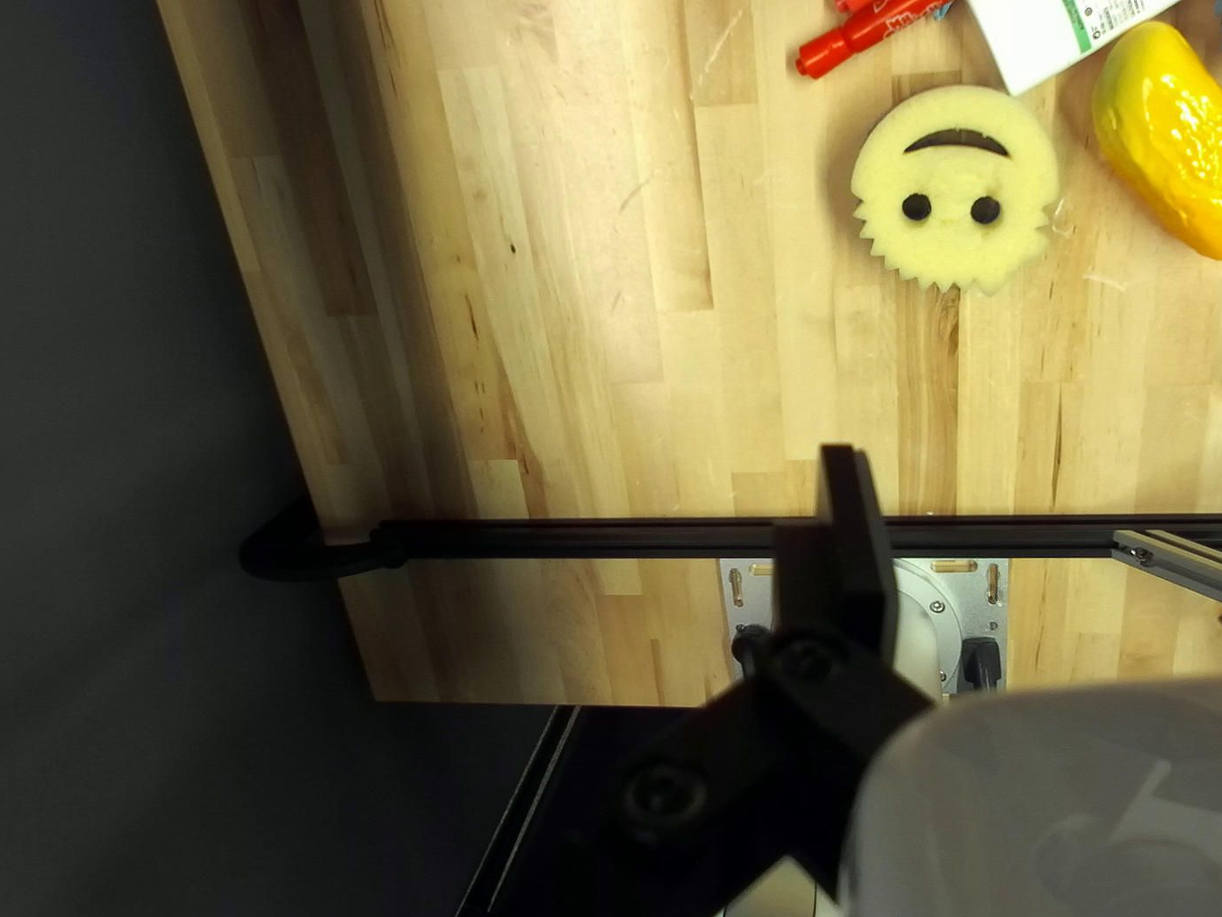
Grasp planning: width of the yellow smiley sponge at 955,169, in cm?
The yellow smiley sponge at 955,169 measures 10 cm across.
